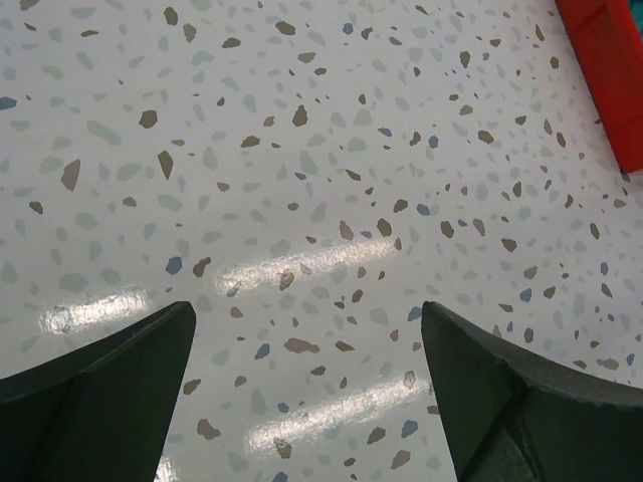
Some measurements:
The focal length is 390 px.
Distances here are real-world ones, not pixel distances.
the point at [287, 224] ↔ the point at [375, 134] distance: 14 centimeters
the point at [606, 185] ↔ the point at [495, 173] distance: 17 centimeters
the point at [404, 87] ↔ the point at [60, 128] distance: 34 centimeters
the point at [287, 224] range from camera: 36 centimeters
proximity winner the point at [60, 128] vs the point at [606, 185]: The point at [60, 128]
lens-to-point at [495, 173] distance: 44 centimeters
